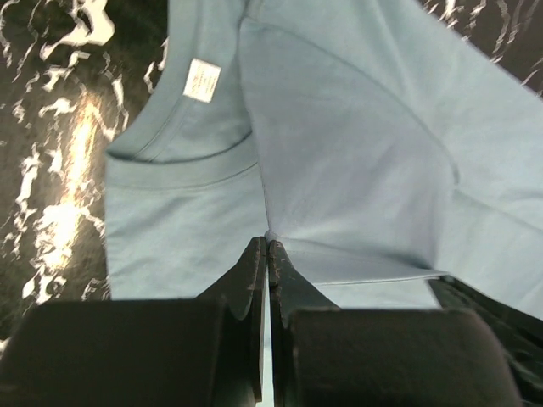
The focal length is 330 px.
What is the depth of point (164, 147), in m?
0.25
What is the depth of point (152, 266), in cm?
27.8
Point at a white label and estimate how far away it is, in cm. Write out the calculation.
Position in the image: (204, 74)
Edges: (196, 98), (207, 63)
Apparent size = √((207 − 196)² + (98 − 63)²) = 37 px
Real size ≈ 2.6 cm
Distance = focal length × real size / apparent size = 330 × 2.6 / 37 = 23.2 cm
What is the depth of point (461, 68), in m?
0.31
